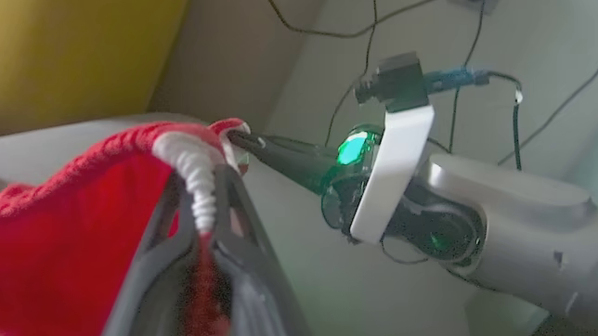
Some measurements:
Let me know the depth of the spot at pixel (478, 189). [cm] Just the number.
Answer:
31.0
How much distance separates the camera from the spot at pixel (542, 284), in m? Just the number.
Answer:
0.318
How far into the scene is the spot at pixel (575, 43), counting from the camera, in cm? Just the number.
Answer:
92.0
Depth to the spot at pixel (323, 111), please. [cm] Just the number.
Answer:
95.4
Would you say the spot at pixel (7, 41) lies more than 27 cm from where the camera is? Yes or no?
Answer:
yes
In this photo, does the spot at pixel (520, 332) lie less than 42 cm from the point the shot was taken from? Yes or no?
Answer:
no
